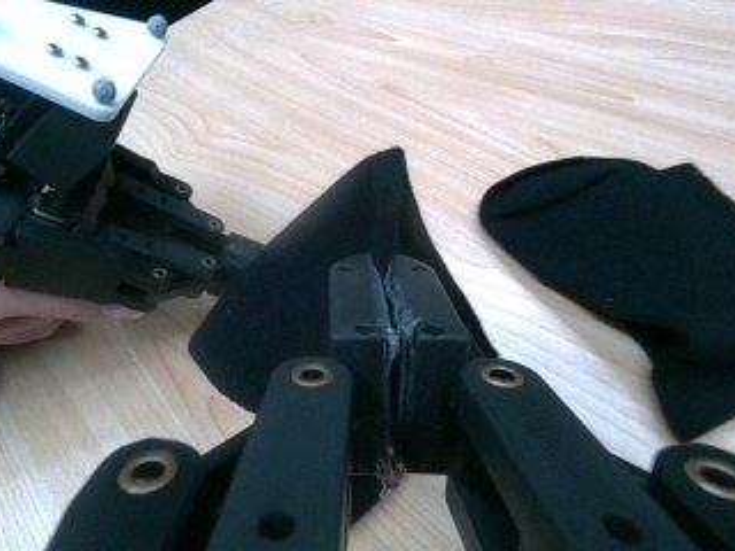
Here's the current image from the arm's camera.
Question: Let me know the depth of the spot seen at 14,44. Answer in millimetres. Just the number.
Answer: 126

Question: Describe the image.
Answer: Two black robot grippers hold a piece of black fabric over a light wooden table, with another piece of black fabric lying to the right and part of a hand visible at the left.

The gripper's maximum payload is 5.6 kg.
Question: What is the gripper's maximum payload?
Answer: 5.6 kg

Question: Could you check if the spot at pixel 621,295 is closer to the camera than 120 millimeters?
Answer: No

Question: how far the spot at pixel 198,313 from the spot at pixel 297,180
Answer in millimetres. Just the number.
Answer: 103

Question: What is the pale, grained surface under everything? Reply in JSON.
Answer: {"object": "wooden table"}

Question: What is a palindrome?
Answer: A palindrome is a word or phrase that reads the same backwards as forwards.

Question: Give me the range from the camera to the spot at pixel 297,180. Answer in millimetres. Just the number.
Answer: 299

